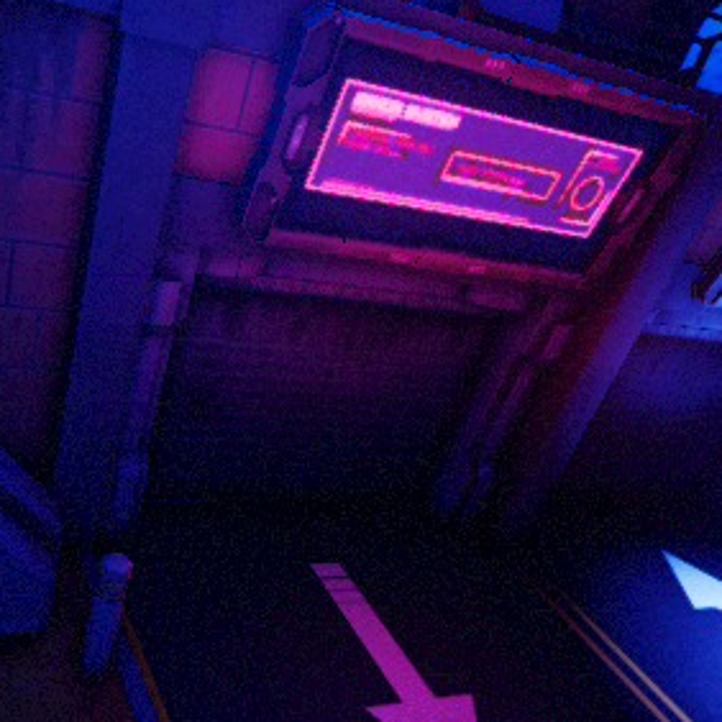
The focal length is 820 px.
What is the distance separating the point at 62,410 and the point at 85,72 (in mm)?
2440

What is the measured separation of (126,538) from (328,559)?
216 centimetres

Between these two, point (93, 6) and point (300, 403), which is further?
point (300, 403)

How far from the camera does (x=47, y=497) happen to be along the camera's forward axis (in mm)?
5829

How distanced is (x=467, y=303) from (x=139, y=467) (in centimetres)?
375

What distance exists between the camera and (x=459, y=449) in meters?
9.80

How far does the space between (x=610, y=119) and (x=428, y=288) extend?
2100 millimetres

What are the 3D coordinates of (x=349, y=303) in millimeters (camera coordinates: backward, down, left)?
(-8369, -492, 175)

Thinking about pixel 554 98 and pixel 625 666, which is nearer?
pixel 554 98

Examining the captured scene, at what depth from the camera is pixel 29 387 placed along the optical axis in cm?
639

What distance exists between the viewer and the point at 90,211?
5.91 metres

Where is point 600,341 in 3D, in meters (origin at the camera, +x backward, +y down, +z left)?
(-9.01, -0.08, -2.31)

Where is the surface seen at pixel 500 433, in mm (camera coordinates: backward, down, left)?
(-9689, 907, -1498)

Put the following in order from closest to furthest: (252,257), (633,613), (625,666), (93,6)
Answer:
(93,6) → (252,257) → (625,666) → (633,613)

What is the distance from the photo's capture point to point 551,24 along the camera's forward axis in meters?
8.06

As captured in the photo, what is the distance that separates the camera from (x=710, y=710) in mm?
8311

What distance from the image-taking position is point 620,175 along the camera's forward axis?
7777mm

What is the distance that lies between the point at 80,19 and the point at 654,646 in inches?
315

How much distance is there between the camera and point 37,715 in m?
5.09

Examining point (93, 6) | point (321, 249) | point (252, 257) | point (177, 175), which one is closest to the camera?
point (93, 6)

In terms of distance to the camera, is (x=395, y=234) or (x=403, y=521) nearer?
(x=395, y=234)

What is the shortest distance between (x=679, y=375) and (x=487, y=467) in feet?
10.4

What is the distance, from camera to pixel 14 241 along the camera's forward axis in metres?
5.86
